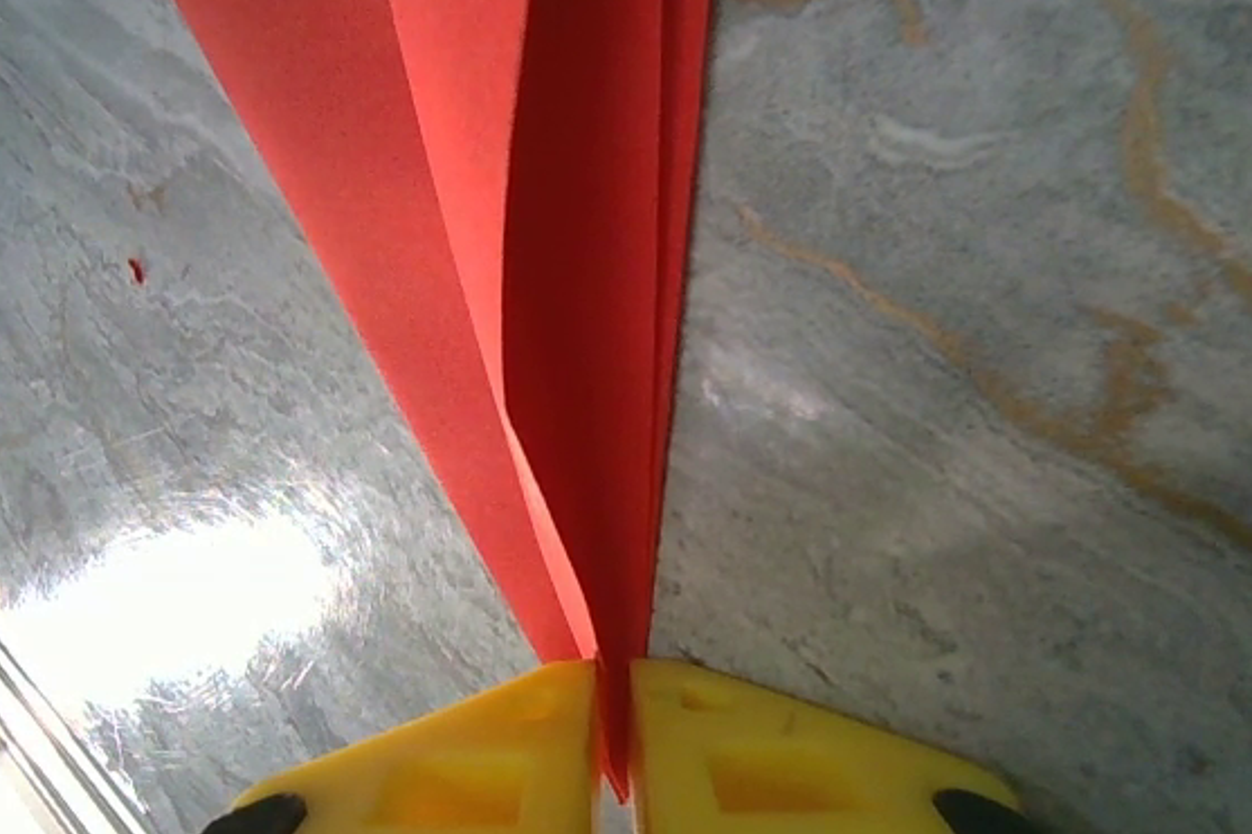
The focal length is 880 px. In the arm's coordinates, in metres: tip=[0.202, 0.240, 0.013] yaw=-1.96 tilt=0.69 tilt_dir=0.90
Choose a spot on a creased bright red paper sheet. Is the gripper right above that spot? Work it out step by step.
Creased bright red paper sheet: at (446, 19)
Where the gripper would land: (632, 691)
Error right in the image: about -0.013 m
Error up in the image: about 0.068 m
Image right, in the arm's axes = (cos(yaw), sin(yaw)) = (cos(-1.96), sin(-1.96)) = (-0.379, -0.925)
Image up, in the arm's axes = (-sin(yaw), cos(yaw)) = (0.925, -0.379)
Move = error right * image right + error up * image up = -0.013 * (-0.379, -0.925) + 0.068 * (0.925, -0.379) = (0.068, -0.014) m
New position = tip + move = (0.202, 0.240) + (0.068, -0.014) = (0.270, 0.226) m
Length of the move = sqrt(0.068^2 + (-0.014)^2) = 0.069 m
Lined up (within 0.02 m)? 0.069 >= 0.02, so no
